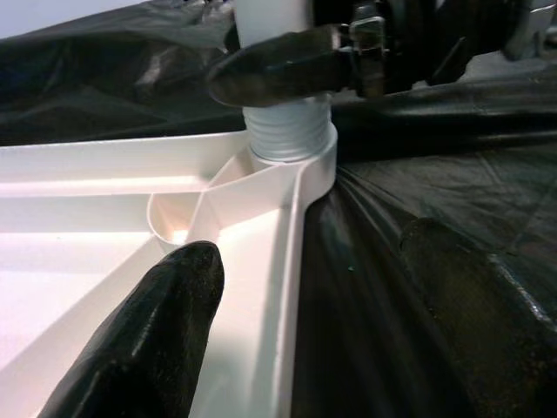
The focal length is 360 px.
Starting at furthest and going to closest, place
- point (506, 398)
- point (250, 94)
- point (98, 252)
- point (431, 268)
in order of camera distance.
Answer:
1. point (98, 252)
2. point (250, 94)
3. point (431, 268)
4. point (506, 398)

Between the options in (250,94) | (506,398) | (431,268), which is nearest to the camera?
(506,398)

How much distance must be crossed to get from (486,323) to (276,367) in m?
0.062

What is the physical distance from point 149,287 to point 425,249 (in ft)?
0.212

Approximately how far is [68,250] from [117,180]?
51mm

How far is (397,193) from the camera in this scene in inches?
7.69

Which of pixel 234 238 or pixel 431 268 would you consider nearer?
pixel 431 268

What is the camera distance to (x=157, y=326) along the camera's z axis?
0.064 m

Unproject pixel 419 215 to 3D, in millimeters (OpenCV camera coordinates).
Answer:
(72, 3, 181)

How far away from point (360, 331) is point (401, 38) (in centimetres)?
11.2

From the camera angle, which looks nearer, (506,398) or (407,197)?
(506,398)

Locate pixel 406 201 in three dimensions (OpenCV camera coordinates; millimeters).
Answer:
(68, -4, 190)

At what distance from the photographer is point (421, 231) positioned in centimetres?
9.3

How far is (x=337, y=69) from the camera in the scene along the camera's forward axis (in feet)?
0.449

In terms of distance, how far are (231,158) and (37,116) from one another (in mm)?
180

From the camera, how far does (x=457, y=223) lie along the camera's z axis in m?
0.174

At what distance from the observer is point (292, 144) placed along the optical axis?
185mm

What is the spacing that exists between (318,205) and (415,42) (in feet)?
0.336

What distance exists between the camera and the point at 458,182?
0.636 feet

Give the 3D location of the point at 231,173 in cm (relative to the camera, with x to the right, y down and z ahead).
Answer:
(-2.8, -2.1, 20.3)

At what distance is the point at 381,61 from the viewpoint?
0.432 ft

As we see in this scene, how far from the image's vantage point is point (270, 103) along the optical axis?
0.161 metres
